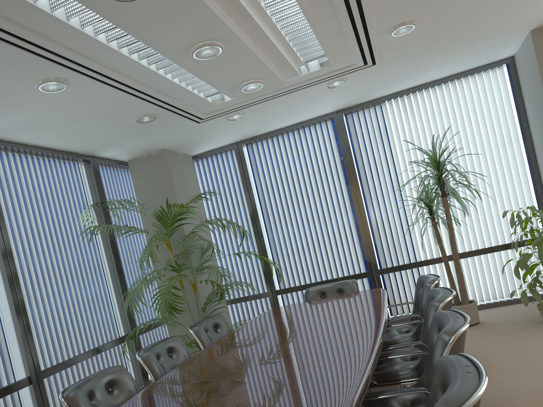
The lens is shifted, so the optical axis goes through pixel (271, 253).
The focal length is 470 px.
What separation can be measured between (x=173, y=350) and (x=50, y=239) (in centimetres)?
205

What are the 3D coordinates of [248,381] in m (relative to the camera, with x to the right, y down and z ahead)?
(-0.13, 0.70, 2.55)

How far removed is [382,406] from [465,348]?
7.81 feet

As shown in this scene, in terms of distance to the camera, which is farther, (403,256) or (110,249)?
(403,256)

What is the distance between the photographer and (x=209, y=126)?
5756 mm

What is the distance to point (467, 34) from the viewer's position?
463 cm

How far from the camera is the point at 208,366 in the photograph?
10.3ft

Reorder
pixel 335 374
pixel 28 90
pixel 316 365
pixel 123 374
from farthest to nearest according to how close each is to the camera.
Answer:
pixel 28 90, pixel 123 374, pixel 316 365, pixel 335 374

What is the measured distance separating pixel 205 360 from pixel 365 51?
10.4 feet

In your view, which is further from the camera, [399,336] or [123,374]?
[399,336]

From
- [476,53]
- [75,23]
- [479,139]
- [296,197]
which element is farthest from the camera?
[296,197]

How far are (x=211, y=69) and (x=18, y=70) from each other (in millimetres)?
1346

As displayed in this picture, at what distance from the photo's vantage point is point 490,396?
11.3ft

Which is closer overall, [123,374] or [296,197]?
[123,374]

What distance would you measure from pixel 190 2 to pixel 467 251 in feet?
15.9

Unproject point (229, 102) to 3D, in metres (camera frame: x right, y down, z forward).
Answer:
(-0.45, -1.62, 5.02)

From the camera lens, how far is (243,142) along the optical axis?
686 cm

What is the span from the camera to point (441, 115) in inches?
242

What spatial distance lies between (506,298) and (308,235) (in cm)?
277

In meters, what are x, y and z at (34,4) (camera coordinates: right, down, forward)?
(-1.30, -1.37, 2.57)

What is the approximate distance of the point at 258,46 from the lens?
3550 millimetres

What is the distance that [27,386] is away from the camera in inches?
169

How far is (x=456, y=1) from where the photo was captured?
382 centimetres
